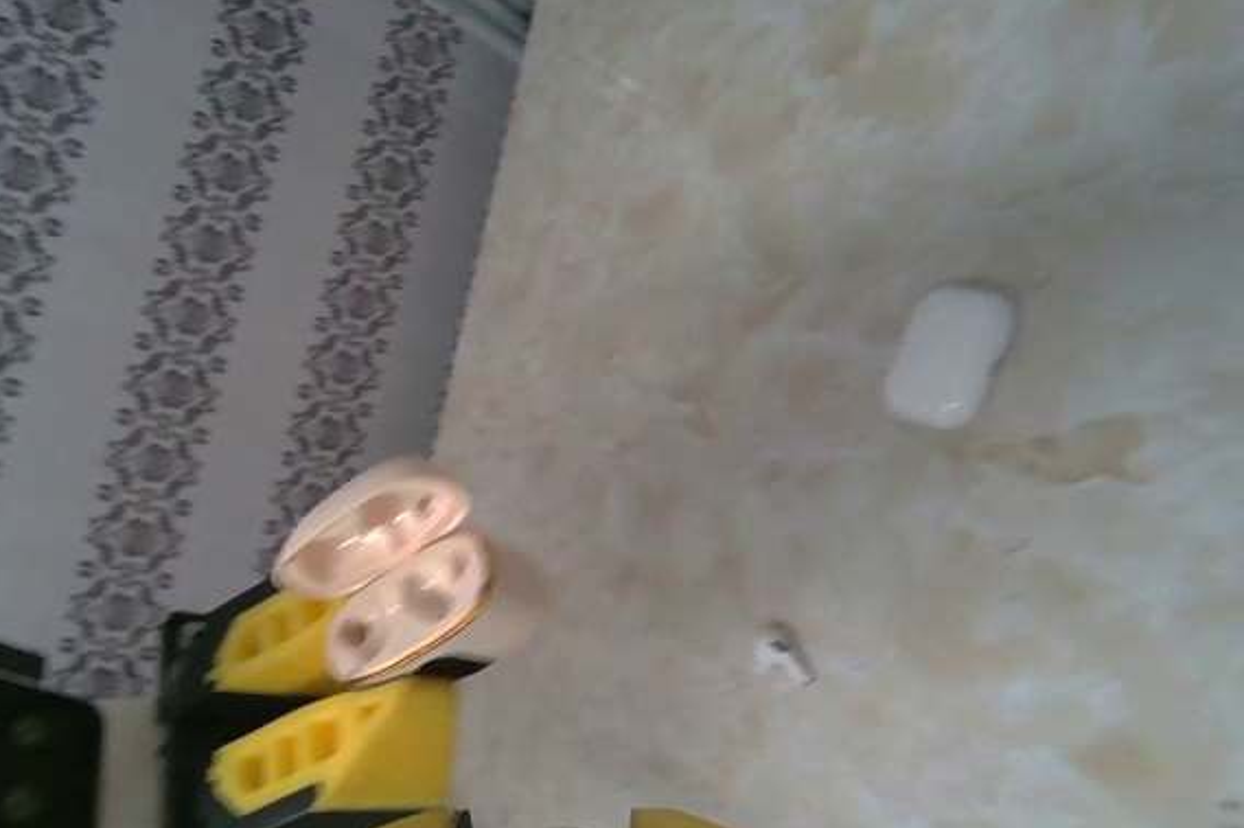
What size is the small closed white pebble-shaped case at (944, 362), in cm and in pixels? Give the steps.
Physical span ≈ 6.1 cm
Edges: (917, 423), (979, 288)
Span in the image = sqrt((979 - 917)^2 + (423 - 288)^2) = 149 px
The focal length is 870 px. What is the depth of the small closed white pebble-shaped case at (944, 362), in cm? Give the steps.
Depth = focal length * physical span / span in the image = 870 * 6.1 / 149 = 35.6 cm
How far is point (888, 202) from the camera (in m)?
0.423
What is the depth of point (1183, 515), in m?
0.300
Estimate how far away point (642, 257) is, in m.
0.569
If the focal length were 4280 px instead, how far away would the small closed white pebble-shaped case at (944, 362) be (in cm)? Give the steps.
Depth = focal length * physical span / span in the image = 4280 * 6.1 / 149 = 175.2 cm
